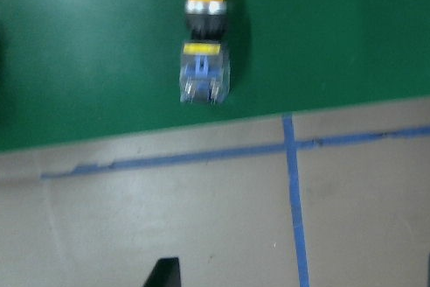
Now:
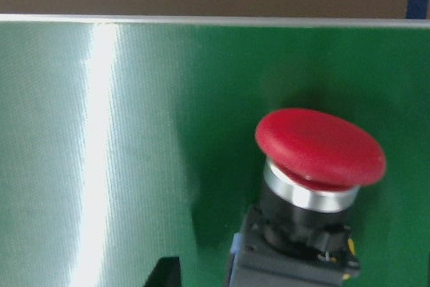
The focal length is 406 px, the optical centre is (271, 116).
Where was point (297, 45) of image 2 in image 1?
out of view
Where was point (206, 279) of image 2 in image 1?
[158, 63]
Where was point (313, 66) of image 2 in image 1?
out of view
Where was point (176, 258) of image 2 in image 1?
on the gripper
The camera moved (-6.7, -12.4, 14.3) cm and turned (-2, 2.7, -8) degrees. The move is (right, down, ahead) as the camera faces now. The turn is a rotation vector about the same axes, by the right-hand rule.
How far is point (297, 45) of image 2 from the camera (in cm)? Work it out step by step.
Same point in image 1: out of view, so can't triangulate
Depth ≈ 13.2 cm
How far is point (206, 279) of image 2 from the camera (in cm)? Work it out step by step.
Same point in image 1: (158, 63)
Lens distortion: small
With the camera's turn undone = (158, 63) rotated by (2, -2.7, 8) degrees = (146, 31)
Disparity in y = 31 − 279 = -248 px
Pixels from centre = 31 − 116 = -85 px
Depth = (focal length × move down − pixels from centre × move ahead) / disparity = (406 × (-12.4) − (-85) × 14.3) / (-248) = (-5034.4 − (-1215.5)) / (-248) = -3818.9 / (-248) = 15.4 cm
